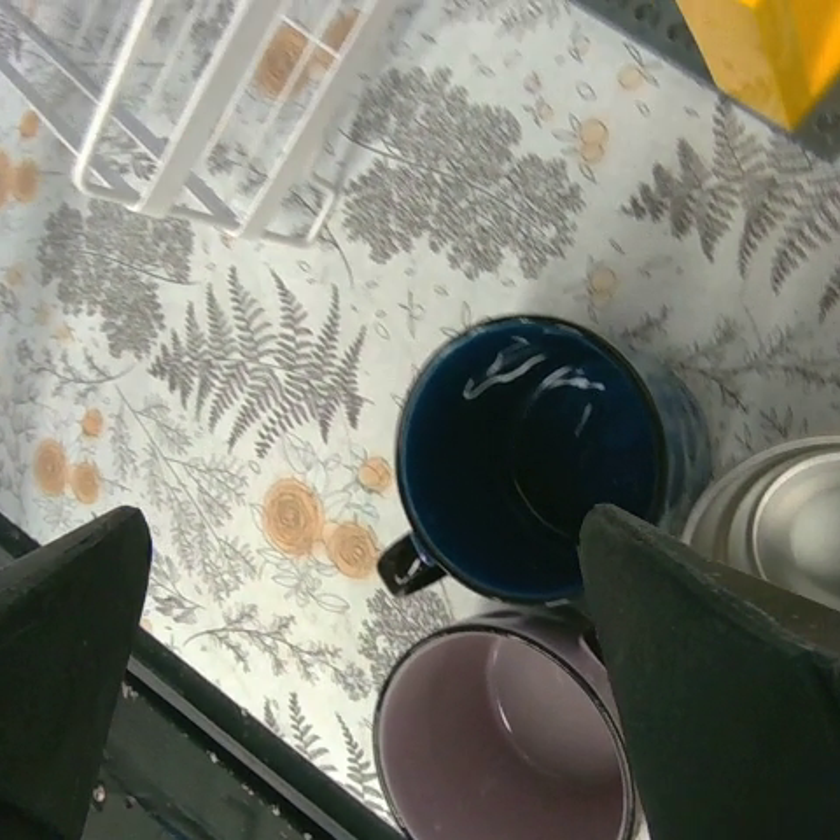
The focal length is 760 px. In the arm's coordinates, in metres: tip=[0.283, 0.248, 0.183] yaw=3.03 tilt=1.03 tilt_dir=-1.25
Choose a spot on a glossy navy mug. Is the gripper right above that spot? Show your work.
Glossy navy mug: at (529, 464)
Where the gripper would land: (625, 479)
Gap right in the image ≈ -0.040 m
Gap up in the image ≈ 0.005 m
Image right, in the arm's axes = (cos(yaw), sin(yaw)) = (cos(3.03), sin(3.03)) = (-0.994, 0.111)
Image up, in the arm's axes = (-sin(yaw), cos(yaw)) = (-0.111, -0.994)
Move = gap right * image right + gap up * image up = -0.040 * (-0.994, 0.111) + 0.005 * (-0.111, -0.994) = (0.039, -0.009) m
Goal = tip + move = (0.283, 0.248) + (0.039, -0.009) = (0.322, 0.239) m
Length of the move = sqrt(0.039^2 + (-0.009)^2) = 0.040 m
Lined up (within 0.02 m)? 0.040 >= 0.02, so no
